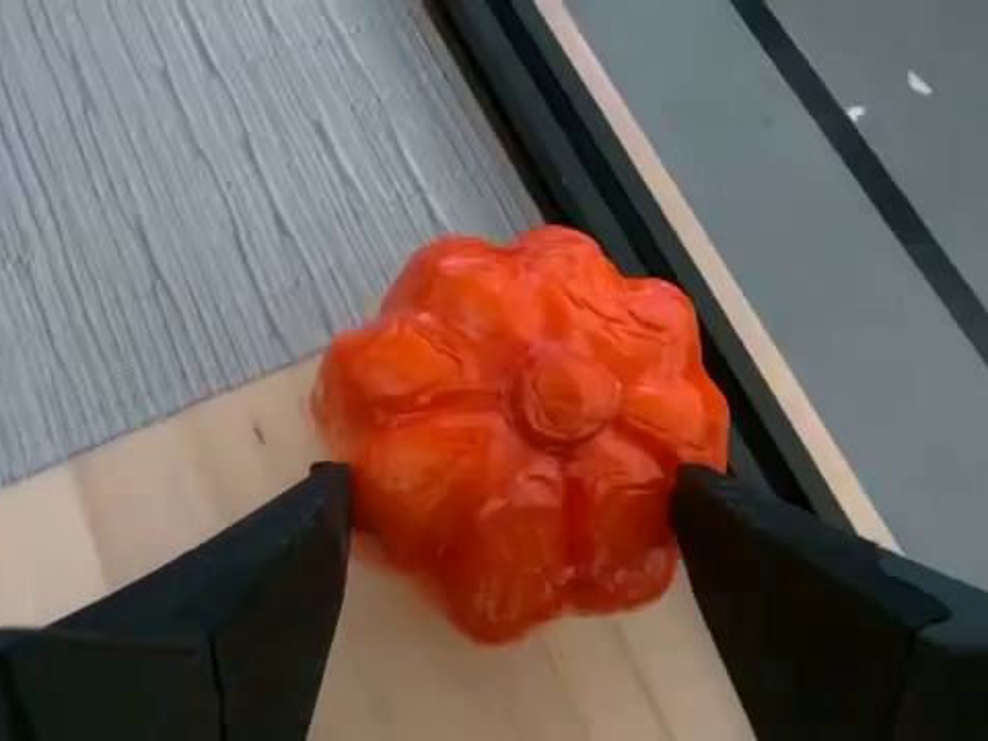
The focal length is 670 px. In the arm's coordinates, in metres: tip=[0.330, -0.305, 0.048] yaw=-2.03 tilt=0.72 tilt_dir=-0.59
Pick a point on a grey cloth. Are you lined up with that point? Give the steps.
Grey cloth: at (130, 184)
Where the gripper would land if lowered vertically: (523, 488)
Error right in the picture ≈ -0.091 m
Error up in the picture ≈ 0.084 m
Picture right, in the arm's axes = (cos(yaw), sin(yaw)) = (cos(-2.03), sin(-2.03)) = (-0.443, -0.896)
Picture up, in the arm's axes = (-sin(yaw), cos(yaw)) = (0.896, -0.443)
Move = error right × picture right + error up × picture up = -0.091 × (-0.443, -0.896) + 0.084 × (0.896, -0.443) = (0.116, 0.044) m
Goal = tip + move = (0.330, -0.305) + (0.116, 0.044) = (0.446, -0.261) m
Length of the move = √(0.116² + 0.044²) = 0.124 m
Lined up (within 0.02 m)? 0.124 ≥ 0.02, so no
